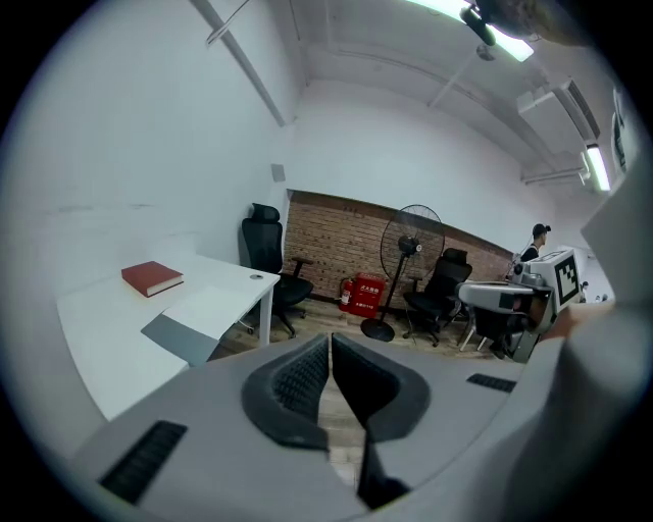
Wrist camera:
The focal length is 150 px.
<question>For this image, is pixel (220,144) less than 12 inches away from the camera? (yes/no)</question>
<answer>No.</answer>
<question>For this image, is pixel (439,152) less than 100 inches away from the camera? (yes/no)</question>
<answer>Yes.</answer>
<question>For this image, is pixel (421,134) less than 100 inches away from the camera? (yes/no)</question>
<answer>Yes.</answer>
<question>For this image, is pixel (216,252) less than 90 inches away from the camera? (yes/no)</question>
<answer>Yes.</answer>
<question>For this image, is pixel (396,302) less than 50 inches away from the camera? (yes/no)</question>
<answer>No.</answer>
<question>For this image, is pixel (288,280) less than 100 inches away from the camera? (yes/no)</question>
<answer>Yes.</answer>
